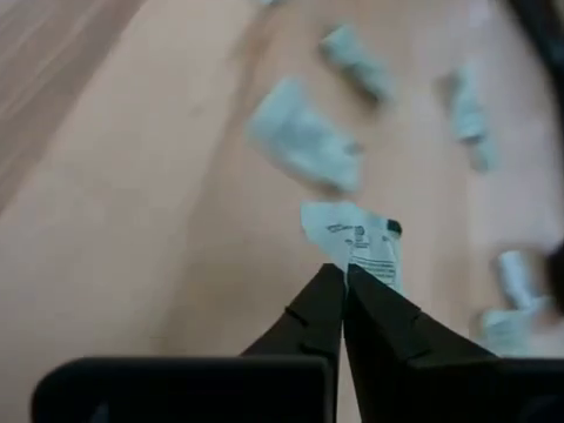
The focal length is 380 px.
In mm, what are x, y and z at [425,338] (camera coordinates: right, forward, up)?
(24, 61, -21)

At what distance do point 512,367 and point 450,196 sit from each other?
262 millimetres

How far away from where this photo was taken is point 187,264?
12.6cm

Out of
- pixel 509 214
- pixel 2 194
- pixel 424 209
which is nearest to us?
pixel 2 194

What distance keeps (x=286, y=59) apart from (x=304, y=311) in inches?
5.84

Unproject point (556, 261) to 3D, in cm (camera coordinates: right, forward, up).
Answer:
(27.0, 36.0, -4.9)

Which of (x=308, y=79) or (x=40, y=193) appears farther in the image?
(x=308, y=79)

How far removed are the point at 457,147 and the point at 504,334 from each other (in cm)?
14.8

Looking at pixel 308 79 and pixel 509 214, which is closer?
pixel 308 79

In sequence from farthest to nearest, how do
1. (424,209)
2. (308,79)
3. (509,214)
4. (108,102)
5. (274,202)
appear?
(509,214) → (424,209) → (308,79) → (274,202) → (108,102)

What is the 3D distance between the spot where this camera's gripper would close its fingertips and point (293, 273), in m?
0.05

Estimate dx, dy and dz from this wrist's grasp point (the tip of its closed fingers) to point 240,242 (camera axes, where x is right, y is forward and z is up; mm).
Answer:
(-30, 33, 7)

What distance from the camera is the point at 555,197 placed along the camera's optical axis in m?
0.47

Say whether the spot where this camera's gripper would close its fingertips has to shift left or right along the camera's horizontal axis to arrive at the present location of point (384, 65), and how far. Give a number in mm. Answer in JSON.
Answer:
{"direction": "right", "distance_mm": 55}

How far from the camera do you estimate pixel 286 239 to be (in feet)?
0.52

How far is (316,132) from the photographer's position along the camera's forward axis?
0.618 ft

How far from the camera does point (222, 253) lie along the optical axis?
0.445 feet

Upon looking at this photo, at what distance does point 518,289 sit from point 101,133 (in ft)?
1.01

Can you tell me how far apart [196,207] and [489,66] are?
43.5cm

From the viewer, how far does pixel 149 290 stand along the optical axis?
0.12m

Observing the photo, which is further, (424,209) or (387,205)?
(424,209)

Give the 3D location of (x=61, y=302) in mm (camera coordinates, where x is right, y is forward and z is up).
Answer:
(-57, 100, -24)

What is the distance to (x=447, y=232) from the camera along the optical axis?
0.26 m

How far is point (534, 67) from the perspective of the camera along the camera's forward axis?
0.59 meters

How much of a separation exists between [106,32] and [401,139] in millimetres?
181

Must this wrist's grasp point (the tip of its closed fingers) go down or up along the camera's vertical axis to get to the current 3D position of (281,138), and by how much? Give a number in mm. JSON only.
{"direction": "up", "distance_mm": 52}

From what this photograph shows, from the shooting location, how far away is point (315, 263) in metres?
0.16
